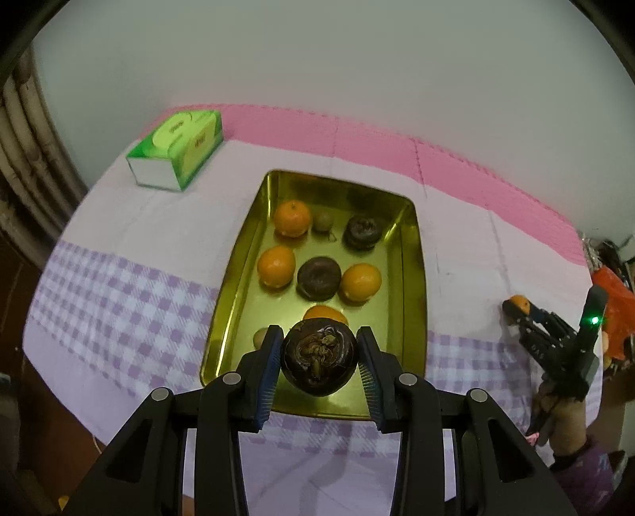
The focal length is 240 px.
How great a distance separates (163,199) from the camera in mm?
291

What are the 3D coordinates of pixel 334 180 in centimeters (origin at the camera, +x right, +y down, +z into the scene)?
(2.1, -10.5, 27.8)

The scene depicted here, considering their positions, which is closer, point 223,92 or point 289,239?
point 289,239

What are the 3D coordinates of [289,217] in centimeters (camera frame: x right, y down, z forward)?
(-3.0, -5.6, 26.4)

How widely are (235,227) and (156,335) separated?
0.156 m

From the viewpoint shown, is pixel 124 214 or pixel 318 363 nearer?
pixel 318 363

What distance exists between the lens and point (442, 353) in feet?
0.768

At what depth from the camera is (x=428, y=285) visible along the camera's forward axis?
0.908 feet

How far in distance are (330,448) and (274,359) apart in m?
0.149

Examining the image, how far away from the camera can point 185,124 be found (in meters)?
0.290

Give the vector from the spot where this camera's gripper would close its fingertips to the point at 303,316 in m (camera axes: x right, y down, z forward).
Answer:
(-0.013, 0.010, 0.092)

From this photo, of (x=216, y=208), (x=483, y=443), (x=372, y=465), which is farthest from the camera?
(x=216, y=208)

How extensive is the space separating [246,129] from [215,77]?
0.175 metres

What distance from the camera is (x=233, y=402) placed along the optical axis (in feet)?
0.225

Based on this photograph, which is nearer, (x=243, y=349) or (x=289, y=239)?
(x=243, y=349)

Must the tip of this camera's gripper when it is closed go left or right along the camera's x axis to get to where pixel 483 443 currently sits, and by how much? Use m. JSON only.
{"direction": "right", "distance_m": 0.048}

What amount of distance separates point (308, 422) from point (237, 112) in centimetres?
56.3

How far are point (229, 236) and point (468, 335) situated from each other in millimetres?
312

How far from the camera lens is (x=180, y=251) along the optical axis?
10.06 inches

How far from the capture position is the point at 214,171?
0.330 meters

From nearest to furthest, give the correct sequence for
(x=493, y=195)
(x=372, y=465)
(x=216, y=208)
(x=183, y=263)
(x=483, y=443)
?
1. (x=483, y=443)
2. (x=372, y=465)
3. (x=183, y=263)
4. (x=216, y=208)
5. (x=493, y=195)

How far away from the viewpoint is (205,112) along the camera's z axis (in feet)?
1.032

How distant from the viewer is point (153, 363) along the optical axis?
188 mm

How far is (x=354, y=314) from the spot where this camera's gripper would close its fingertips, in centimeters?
12.6

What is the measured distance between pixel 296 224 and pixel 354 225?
6.7 cm

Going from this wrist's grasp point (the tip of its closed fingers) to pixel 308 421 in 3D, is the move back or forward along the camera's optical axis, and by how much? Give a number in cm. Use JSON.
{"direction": "forward", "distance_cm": 5.7}

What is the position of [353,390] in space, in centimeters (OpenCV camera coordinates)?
(3.5, 11.7, 20.9)
